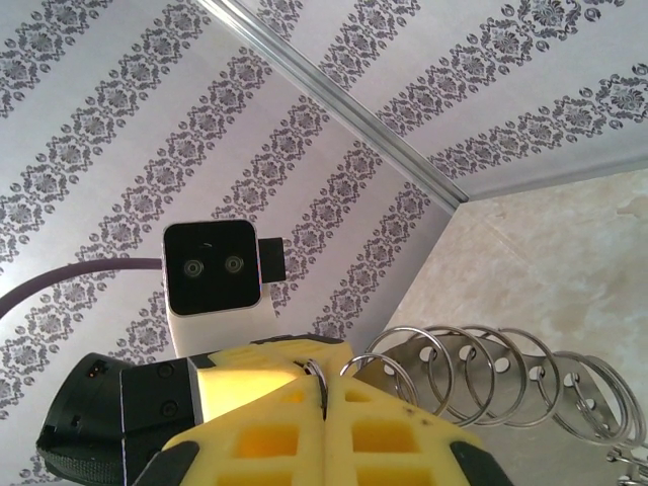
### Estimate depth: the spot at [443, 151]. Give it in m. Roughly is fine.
0.73 m

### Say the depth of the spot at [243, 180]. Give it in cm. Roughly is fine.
72 cm

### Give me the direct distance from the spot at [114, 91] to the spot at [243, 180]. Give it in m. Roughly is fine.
0.26 m

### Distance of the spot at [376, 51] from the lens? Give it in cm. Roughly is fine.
60 cm

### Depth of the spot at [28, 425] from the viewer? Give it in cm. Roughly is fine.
62 cm

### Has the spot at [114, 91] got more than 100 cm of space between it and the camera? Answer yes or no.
No

